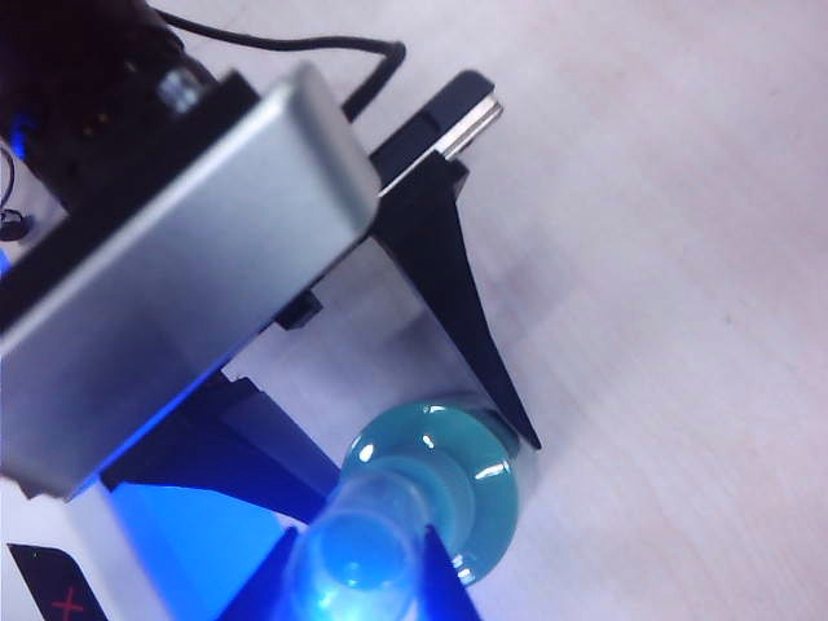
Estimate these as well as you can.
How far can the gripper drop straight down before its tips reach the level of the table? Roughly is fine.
The fingertips are 0.13 m off the table.
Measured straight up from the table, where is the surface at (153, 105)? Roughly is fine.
Measured up from the table, the surface at (153, 105) is at 0.10 m.
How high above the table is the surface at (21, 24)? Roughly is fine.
Measured up from the table, the surface at (21, 24) is at 0.12 m.
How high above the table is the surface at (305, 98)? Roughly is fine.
The surface at (305, 98) is 0.16 m above the table.
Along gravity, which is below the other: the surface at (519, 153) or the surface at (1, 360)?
Of the surface at (519, 153) and the surface at (1, 360), the surface at (519, 153) is lower.
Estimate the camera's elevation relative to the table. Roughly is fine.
The lens's height over the table is 0.22 m.
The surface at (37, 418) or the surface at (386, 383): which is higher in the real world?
The one that's higher is the surface at (37, 418).
